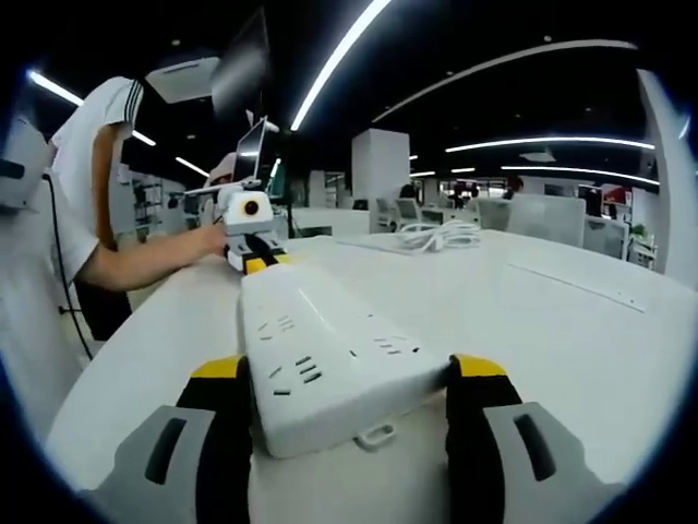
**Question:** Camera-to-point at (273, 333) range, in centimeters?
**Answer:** 12.8 centimetres

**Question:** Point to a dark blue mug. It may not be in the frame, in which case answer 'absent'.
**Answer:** absent

